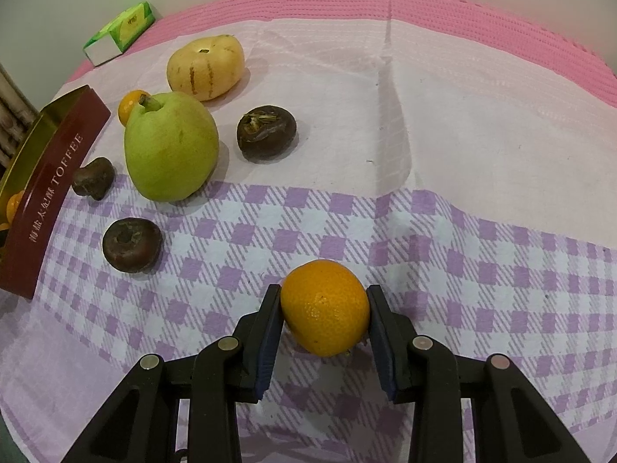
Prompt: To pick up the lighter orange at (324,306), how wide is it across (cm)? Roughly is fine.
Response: Approx. 3 cm

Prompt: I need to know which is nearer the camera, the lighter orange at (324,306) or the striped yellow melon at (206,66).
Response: The lighter orange

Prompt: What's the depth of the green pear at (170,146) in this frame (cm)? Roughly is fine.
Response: Approx. 12 cm

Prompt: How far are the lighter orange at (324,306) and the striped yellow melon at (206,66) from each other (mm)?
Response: Approx. 181 mm

